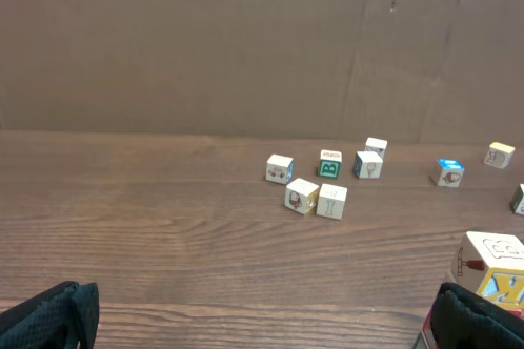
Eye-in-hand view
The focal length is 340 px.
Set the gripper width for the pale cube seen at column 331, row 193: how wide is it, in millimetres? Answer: ~31 millimetres
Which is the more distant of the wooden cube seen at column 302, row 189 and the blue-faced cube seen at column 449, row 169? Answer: the blue-faced cube
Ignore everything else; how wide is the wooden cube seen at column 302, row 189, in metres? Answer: ~0.04 metres
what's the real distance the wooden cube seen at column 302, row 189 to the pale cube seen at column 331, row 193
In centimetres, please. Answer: ~3 centimetres
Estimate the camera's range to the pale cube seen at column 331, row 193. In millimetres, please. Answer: ~405 millimetres
